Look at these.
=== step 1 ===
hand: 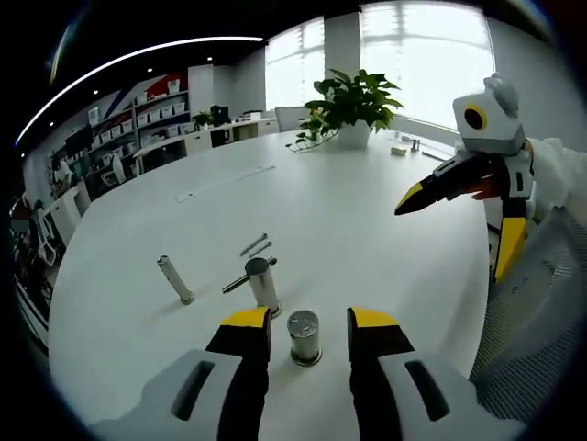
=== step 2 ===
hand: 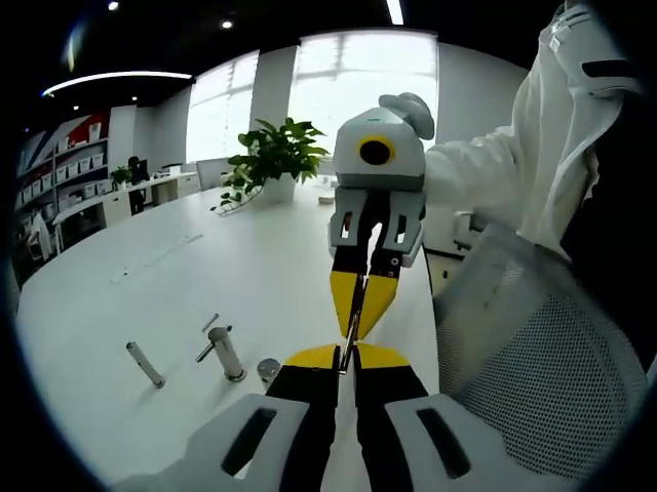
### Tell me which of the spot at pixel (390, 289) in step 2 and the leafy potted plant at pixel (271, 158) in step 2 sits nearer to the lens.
the spot at pixel (390, 289) in step 2

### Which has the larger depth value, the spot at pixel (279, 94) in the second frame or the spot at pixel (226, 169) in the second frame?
the spot at pixel (279, 94) in the second frame

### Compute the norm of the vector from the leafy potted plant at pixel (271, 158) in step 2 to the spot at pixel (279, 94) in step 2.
roughly 227.7 centimeters

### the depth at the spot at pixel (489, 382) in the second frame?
roughly 16.8 centimeters

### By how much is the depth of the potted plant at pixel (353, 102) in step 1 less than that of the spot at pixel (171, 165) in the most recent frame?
202.3 centimeters

